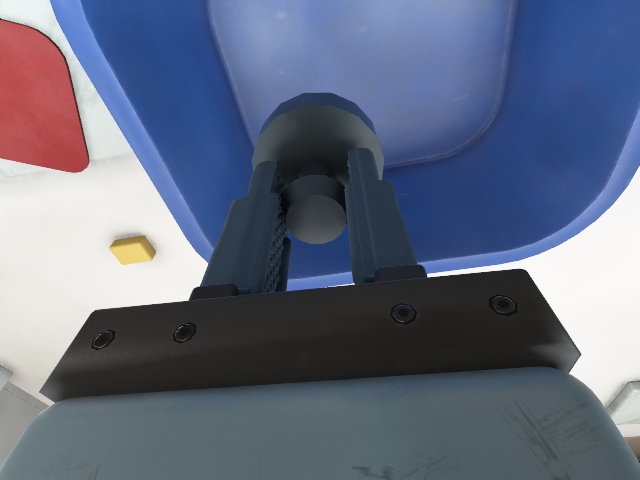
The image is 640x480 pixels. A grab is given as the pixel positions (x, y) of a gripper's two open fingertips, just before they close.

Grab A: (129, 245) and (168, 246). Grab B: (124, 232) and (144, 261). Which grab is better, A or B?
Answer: B

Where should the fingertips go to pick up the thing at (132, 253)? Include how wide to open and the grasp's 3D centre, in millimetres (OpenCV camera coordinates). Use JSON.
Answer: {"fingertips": [[120, 230], [147, 262]], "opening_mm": 72, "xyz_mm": [-299, 12, 530]}

